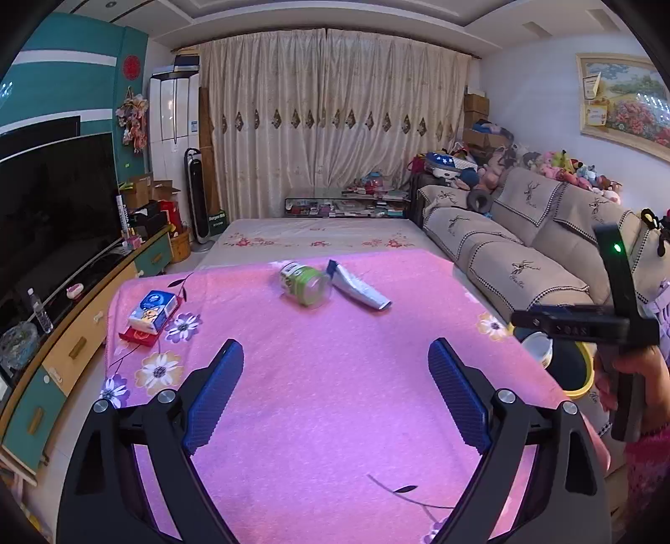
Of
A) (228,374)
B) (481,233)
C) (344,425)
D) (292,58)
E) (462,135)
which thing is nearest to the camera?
(228,374)

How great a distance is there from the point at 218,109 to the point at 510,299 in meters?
3.01

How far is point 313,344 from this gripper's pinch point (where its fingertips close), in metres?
0.19

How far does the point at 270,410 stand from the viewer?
230 mm

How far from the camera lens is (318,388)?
0.849ft

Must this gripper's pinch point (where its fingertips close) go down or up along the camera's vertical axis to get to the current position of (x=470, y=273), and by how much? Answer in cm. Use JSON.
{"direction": "up", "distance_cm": 5.2}

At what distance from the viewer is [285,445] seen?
0.650 feet

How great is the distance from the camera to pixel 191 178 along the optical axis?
75.09 inches

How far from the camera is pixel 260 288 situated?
16.22 inches

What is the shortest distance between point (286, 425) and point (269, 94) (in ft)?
9.36

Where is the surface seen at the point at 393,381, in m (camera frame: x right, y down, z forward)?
(0.069, 0.118, 0.267)

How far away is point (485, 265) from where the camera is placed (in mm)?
1267

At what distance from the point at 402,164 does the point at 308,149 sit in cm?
103.7

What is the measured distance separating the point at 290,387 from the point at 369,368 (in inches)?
3.68

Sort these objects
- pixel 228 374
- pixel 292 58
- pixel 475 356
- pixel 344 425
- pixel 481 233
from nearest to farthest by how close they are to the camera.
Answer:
pixel 228 374, pixel 344 425, pixel 475 356, pixel 481 233, pixel 292 58

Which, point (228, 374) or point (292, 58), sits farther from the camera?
point (292, 58)

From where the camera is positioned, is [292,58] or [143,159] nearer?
[143,159]

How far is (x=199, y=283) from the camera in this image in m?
0.40

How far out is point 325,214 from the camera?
2453mm

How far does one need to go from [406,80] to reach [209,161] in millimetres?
2277

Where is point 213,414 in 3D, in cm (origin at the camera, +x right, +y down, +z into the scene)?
(-4.2, 4.9, 7.5)

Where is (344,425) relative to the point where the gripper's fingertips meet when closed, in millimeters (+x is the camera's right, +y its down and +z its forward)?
(12, 110, 89)

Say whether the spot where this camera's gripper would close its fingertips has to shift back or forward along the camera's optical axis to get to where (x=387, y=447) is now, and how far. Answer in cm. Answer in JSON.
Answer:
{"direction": "forward", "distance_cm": 6.7}

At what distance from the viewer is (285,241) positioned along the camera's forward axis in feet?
6.33

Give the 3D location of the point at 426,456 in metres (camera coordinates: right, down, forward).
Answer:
(0.087, 0.168, 0.185)

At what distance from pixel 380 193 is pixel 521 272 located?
1.74 meters

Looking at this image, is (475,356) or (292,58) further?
(292,58)
